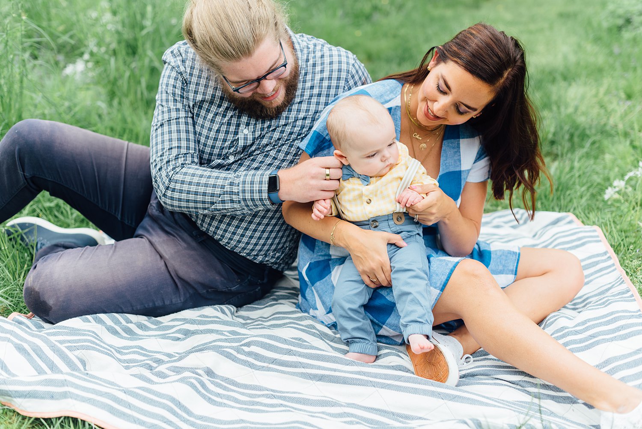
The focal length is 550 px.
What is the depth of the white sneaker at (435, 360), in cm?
219.3
